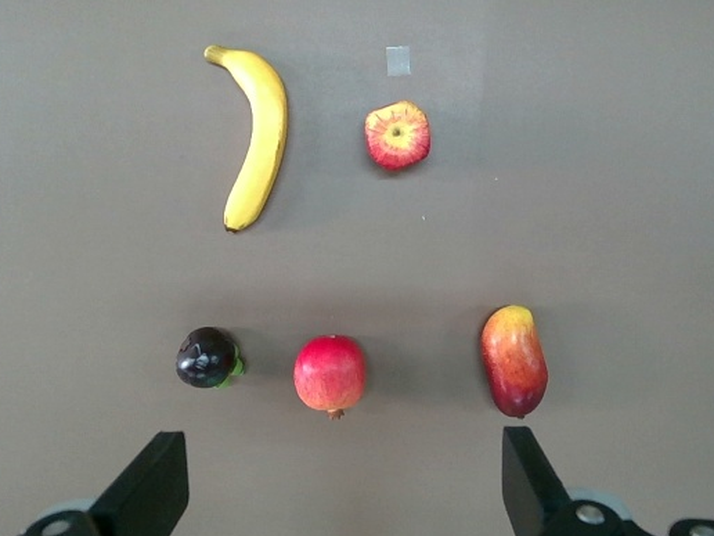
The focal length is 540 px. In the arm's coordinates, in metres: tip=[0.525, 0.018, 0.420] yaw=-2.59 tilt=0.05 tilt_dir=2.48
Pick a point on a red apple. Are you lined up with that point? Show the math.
Red apple: at (397, 128)
Where the gripper would land: (366, 244)
Offset right in the image ≈ 0.034 m
Offset up in the image ≈ 0.120 m
Image right, in the arm's axes = (cos(yaw), sin(yaw)) = (cos(-2.59), sin(-2.59)) = (-0.852, -0.524)
Image up, in the arm's axes = (-sin(yaw), cos(yaw)) = (0.524, -0.852)
Move = offset right * image right + offset up * image up = 0.034 * (-0.852, -0.524) + 0.120 * (0.524, -0.852) = (0.034, -0.120) m
New position = tip + move = (0.525, 0.018) + (0.034, -0.120) = (0.559, -0.102) m
Distance to move = sqrt(0.034^2 + (-0.120)^2) = 0.125 m
Lined up (within 0.02 m)? 0.125 >= 0.02, so no
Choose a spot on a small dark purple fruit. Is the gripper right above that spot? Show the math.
Small dark purple fruit: at (209, 360)
Where the gripper would land: (366, 244)
Offset right in the image ≈ -0.161 m
Offset up in the image ≈ -0.110 m
Image right, in the arm's axes = (cos(yaw), sin(yaw)) = (cos(-2.59), sin(-2.59)) = (-0.852, -0.524)
Image up, in the arm's axes = (-sin(yaw), cos(yaw)) = (0.524, -0.852)
Move = offset right * image right + offset up * image up = -0.161 * (-0.852, -0.524) + (-0.110) * (0.524, -0.852) = (0.080, 0.178) m
New position = tip + move = (0.525, 0.018) + (0.080, 0.178) = (0.605, 0.196) m
Distance to move = sqrt(0.080^2 + 0.178^2) = 0.195 m
Lined up (within 0.02 m)? 0.195 >= 0.02, so no
